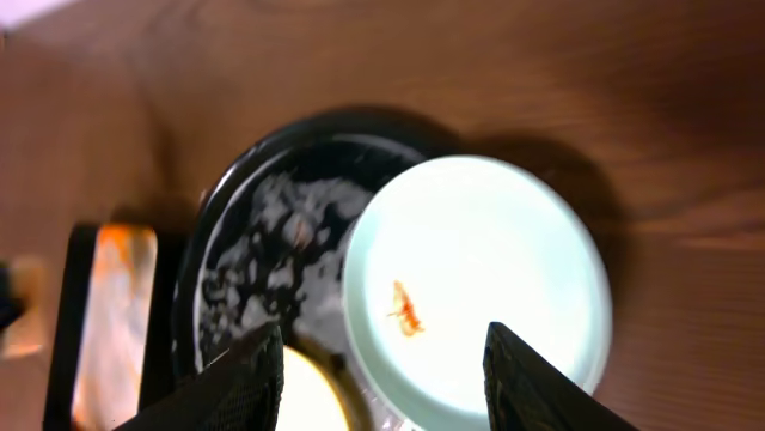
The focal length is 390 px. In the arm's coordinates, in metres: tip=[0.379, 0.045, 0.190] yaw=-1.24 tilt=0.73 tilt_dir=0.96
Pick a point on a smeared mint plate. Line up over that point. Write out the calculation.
Smeared mint plate: at (478, 287)
Going straight down, the gripper lands at: (508, 301)
Gap right in the picture ≈ -0.019 m
Gap up in the picture ≈ 0.009 m
Picture right, in the arm's axes = (cos(yaw), sin(yaw)) = (cos(-1.24), sin(-1.24)) = (0.325, -0.946)
Picture up, in the arm's axes = (-sin(yaw), cos(yaw)) = (0.946, 0.325)
Move = gap right × picture right + gap up × picture up = -0.019 × (0.325, -0.946) + 0.009 × (0.946, 0.325) = (0.002, 0.021) m
Target = tip + move = (0.379, 0.045) + (0.002, 0.021) = (0.381, 0.066) m
Distance to move = √(0.002² + 0.021²) = 0.021 m
Lined up before the move (within 0.02 m)? 0.021 ≥ 0.02, so no
